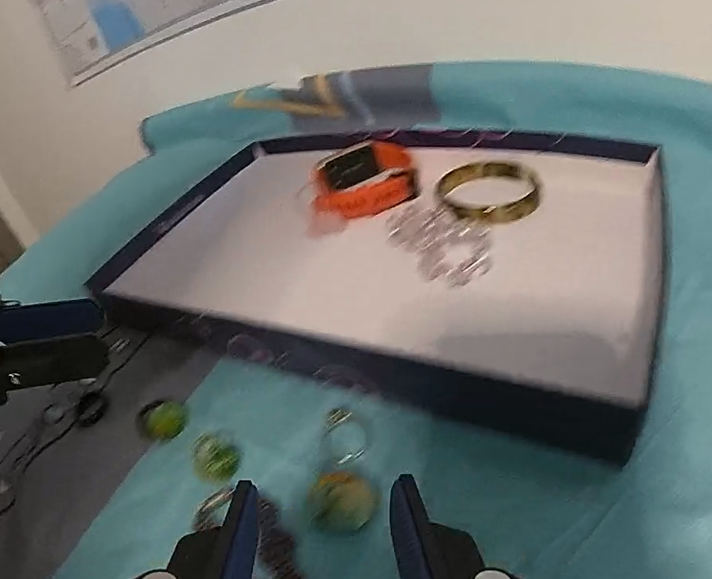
Checking: how far is the point at x=195, y=79 from my camera right now? Report lengths in inches. A rough figure will do.
21 inches.
Checking: how far is the point at x=38, y=72 from my camera right now? Report lengths in inches. A rough figure will do.
27 inches.
Checking: how far is the point at x=663, y=195 from my camera right now? Report lengths in inches. A rough figure will do.
8 inches.
Checking: how far is the point at x=338, y=206 from my camera right now? Report lengths in inches. A rough figure will do.
11 inches.
